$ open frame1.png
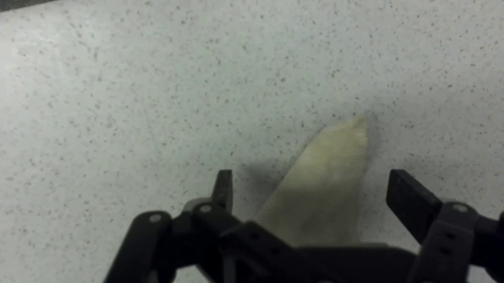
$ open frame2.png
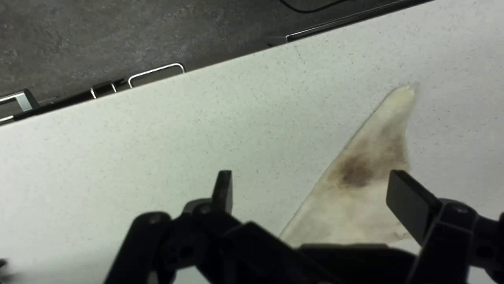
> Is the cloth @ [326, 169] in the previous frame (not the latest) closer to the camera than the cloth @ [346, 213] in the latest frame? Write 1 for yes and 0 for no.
1
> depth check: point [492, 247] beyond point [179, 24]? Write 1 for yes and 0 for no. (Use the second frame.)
0
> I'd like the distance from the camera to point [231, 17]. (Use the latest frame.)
124.9 centimeters.
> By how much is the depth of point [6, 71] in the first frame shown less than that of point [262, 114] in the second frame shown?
28.3 centimeters.
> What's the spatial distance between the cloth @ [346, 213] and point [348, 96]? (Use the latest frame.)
20.2 centimeters.
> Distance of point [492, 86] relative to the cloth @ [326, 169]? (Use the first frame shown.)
13.1 centimeters.
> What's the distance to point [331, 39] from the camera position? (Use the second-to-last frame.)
17.8 centimeters.
